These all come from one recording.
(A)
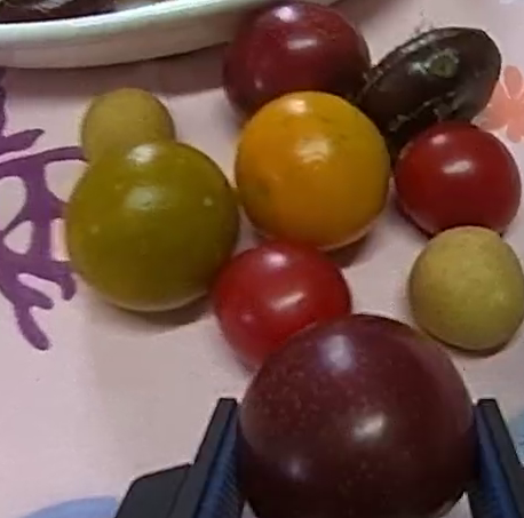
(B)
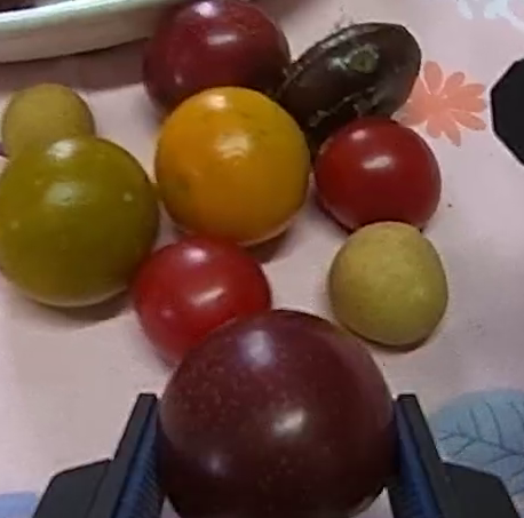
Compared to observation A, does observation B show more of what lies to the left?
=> no
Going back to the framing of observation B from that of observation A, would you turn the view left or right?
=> right
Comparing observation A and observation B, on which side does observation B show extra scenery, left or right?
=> right
